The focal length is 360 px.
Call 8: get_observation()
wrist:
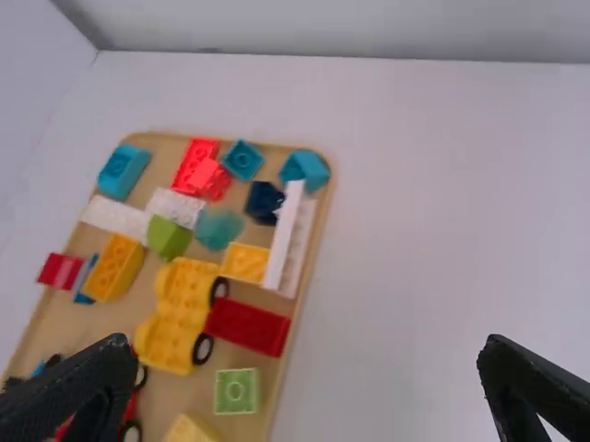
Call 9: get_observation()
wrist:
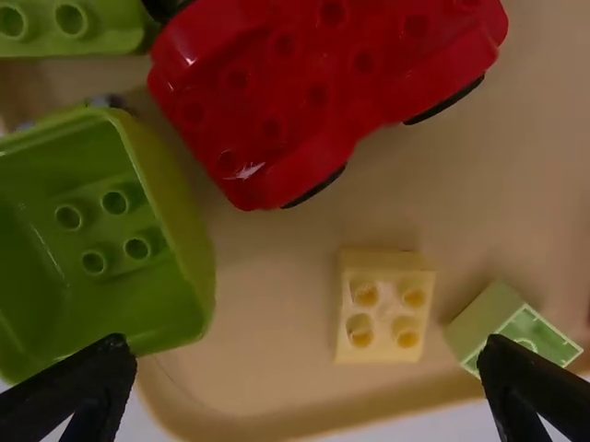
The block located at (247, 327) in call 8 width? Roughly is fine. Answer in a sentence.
A gripper closing on the block located at (247, 327) in call 8 needs an opening of about 3cm.

